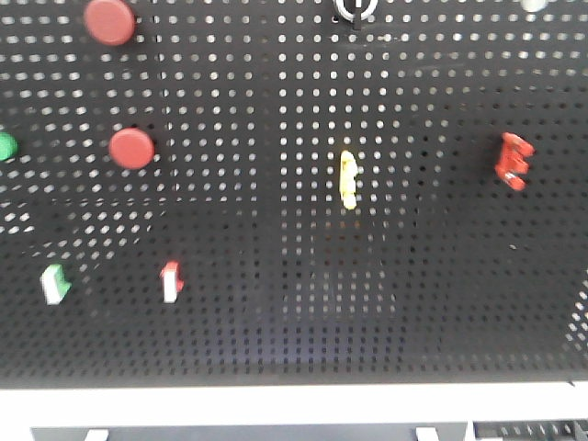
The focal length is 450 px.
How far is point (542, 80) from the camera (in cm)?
43.1
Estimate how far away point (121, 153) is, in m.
0.428
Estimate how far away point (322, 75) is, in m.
0.422
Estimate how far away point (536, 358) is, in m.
0.586
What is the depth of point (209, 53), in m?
0.412
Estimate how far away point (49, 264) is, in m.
0.504
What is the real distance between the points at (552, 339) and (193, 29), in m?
0.545
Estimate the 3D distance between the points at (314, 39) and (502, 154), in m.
0.216
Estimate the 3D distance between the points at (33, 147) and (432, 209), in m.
0.412
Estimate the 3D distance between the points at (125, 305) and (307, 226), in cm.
23.7
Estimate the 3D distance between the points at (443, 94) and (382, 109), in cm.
6.0
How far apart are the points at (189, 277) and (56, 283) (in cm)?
14.3
